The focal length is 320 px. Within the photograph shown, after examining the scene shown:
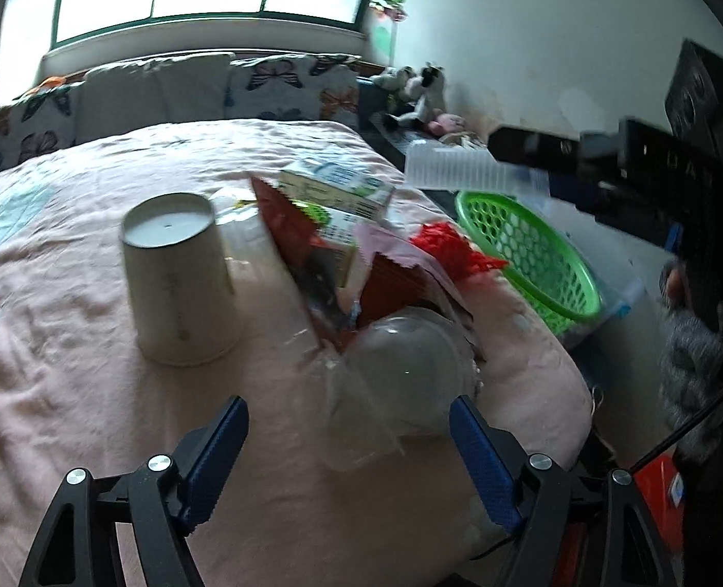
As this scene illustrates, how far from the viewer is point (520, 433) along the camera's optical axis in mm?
190

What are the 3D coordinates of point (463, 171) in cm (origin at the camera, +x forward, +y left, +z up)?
(15.1, -5.3, 6.4)

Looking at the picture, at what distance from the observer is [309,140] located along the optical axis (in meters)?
0.495

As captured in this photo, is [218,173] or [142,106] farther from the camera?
[142,106]

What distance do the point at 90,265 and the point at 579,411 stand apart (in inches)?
17.50

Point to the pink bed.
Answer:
(64, 404)

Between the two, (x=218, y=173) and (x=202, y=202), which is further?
(x=218, y=173)

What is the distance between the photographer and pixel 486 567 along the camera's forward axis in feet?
0.416

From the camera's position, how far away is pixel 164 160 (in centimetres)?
34.7

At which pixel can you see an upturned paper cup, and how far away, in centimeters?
(177, 280), 12.8 centimeters

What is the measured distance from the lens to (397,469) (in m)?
0.156

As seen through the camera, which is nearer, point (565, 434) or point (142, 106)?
point (565, 434)

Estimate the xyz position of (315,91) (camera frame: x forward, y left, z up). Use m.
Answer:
(1.063, 0.168, 0.807)

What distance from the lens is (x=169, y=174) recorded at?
1.053 ft

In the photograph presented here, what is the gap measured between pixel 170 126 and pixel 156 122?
592 mm

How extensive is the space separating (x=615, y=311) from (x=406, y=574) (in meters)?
0.785

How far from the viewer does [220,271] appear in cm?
14.8

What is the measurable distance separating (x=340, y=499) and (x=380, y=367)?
0.076 meters

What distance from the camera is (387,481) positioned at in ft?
0.489
